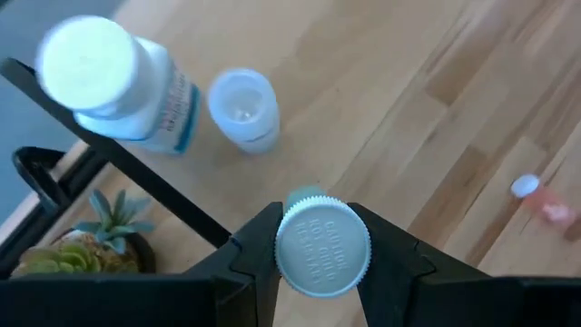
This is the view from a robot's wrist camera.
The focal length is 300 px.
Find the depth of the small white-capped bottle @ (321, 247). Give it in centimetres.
8.1 centimetres.
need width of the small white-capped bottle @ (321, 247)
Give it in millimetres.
27 millimetres.
